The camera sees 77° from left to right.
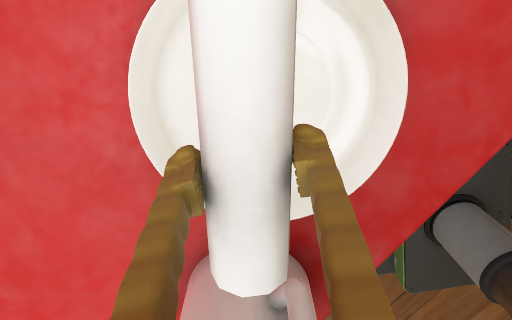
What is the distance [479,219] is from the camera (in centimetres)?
90.2

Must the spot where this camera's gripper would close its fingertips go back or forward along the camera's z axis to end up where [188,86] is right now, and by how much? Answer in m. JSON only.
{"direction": "forward", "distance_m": 0.159}

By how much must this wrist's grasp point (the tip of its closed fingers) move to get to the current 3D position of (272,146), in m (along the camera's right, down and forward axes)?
(0.011, -0.005, -0.041)

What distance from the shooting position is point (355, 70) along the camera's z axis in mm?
324

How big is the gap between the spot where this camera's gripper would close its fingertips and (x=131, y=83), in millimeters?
175

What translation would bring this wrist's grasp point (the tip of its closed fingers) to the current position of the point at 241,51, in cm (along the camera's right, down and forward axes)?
(-0.1, -3.8, -5.8)

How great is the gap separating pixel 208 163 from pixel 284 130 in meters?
0.036

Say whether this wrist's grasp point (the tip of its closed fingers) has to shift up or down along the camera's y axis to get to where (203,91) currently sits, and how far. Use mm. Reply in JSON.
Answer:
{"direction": "up", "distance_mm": 26}

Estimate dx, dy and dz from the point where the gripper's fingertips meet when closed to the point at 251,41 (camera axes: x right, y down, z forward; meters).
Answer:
(0.003, -0.041, -0.059)

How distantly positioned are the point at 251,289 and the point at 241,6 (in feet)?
0.415

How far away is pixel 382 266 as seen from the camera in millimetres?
1213

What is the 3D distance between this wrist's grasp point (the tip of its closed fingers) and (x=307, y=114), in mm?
193

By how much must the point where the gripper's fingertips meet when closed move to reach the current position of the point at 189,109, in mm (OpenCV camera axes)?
(-66, -53, 168)

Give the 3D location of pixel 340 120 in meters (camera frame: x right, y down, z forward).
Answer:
(0.092, -0.043, 0.348)

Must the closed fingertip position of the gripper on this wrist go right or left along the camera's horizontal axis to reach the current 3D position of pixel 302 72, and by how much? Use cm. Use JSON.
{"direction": "right", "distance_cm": 5.2}

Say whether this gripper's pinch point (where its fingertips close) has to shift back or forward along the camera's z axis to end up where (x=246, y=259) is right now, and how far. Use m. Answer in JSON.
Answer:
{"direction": "back", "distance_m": 0.022}

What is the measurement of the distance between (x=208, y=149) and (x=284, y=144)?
3.3cm

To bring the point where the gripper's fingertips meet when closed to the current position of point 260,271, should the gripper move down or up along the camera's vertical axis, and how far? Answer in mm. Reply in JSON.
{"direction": "down", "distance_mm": 55}

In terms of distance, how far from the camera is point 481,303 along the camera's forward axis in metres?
1.505

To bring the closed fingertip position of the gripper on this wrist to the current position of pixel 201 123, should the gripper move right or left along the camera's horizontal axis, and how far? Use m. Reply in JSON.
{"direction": "left", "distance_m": 0.019}
